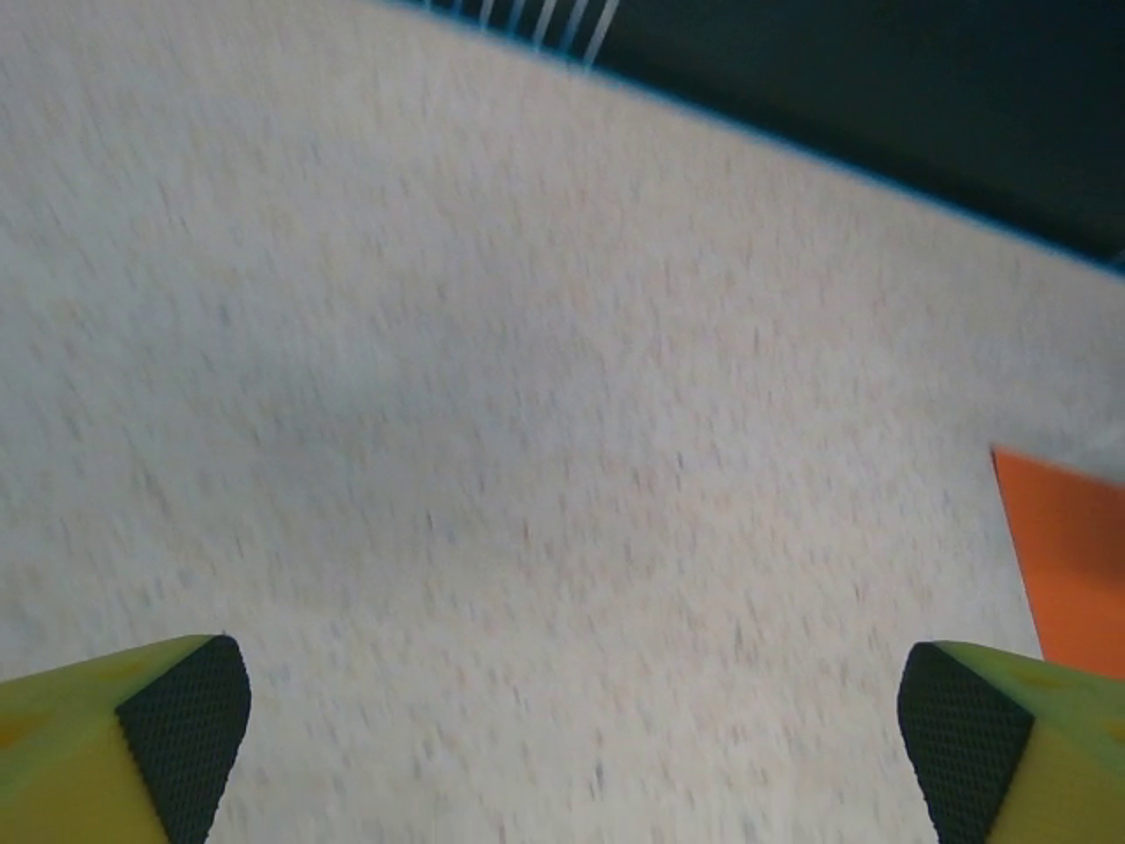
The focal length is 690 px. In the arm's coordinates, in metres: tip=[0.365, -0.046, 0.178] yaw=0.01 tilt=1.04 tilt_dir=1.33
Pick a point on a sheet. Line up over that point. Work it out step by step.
Sheet: pixel (1076, 572)
Spot straight below the gripper: (387, 750)
Error right in the image ≈ 0.378 m
Error up in the image ≈ 0.102 m
Image right, in the arm's axes = (cos(yaw), sin(yaw)) = (cos(0.01), sin(0.01)) = (1.000, 0.010)
Image up, in the arm's axes = (-sin(yaw), cos(yaw)) = (-0.010, 1.000)
Move = error right · image right + error up · image up = 0.378 · (1.000, 0.010) + 0.102 · (-0.010, 1.000) = (0.377, 0.106) m
Target = tip + move = (0.365, -0.046) + (0.377, 0.106) = (0.742, 0.060) m
Distance to move = √(0.377² + 0.106²) = 0.392 m
Lined up to begin with (within 0.02 m)? 0.392 ≥ 0.02, so no
